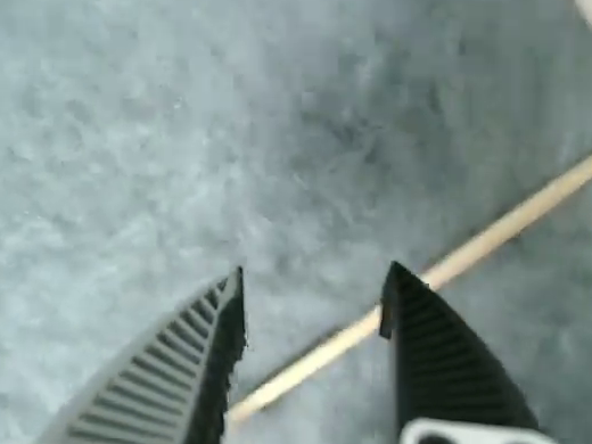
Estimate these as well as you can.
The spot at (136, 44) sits 15.5 cm from the camera.
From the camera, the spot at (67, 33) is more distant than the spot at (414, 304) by 4.0 cm.
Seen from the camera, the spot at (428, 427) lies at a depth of 7.7 cm.
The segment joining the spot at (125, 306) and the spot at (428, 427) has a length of 12.3 cm.
